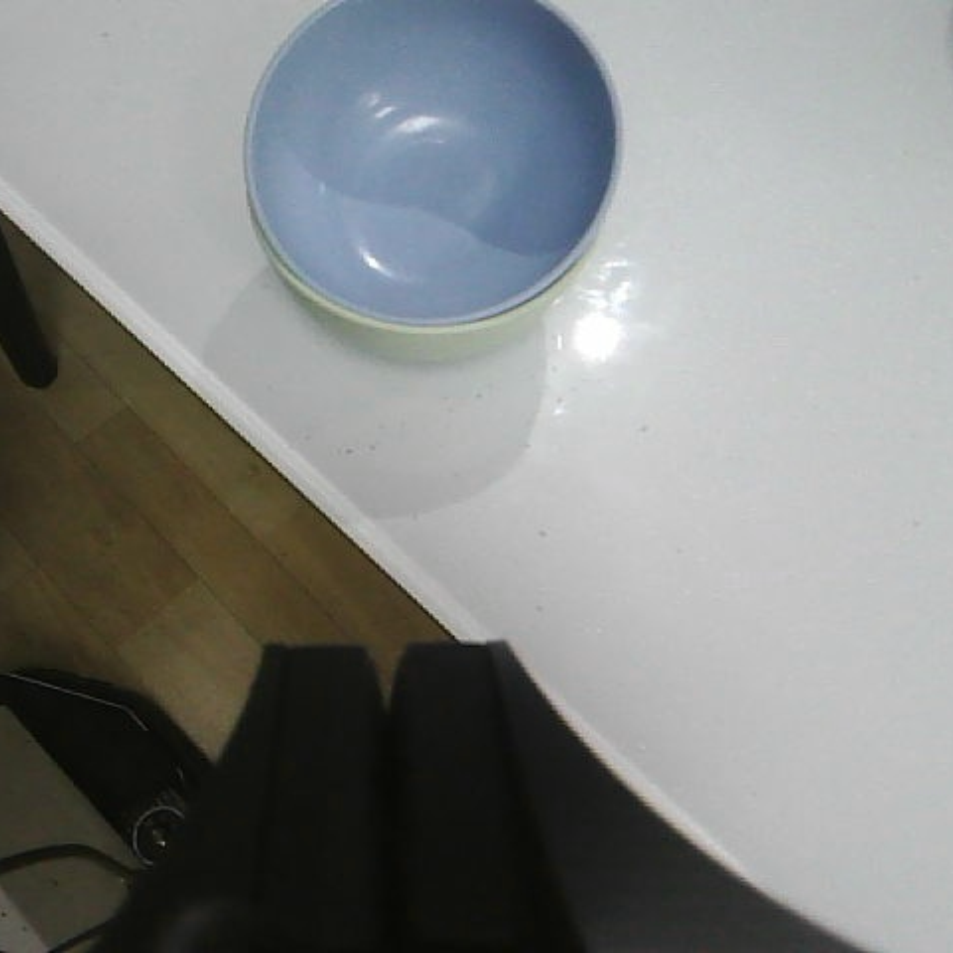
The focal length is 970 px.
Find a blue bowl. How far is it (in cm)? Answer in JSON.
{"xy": [435, 137], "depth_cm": 40.8}
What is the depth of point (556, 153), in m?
0.380
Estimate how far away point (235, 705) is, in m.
1.050
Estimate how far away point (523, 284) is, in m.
0.370
